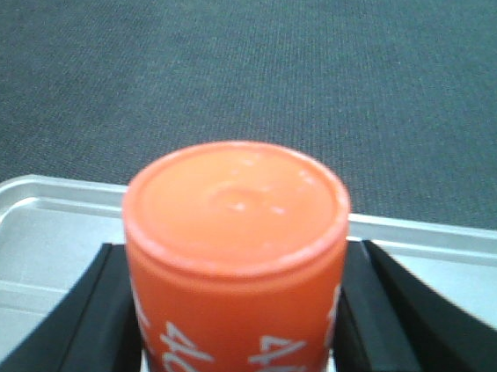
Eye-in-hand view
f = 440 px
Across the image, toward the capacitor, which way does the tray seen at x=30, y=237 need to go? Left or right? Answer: right
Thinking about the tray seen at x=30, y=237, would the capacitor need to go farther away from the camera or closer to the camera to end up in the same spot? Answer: farther
